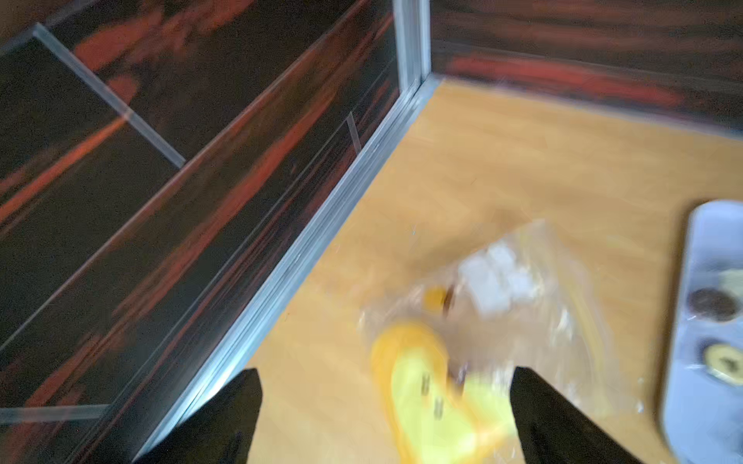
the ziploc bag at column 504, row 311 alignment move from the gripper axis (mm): right by 137, then down by 113
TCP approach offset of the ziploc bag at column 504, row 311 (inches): 6
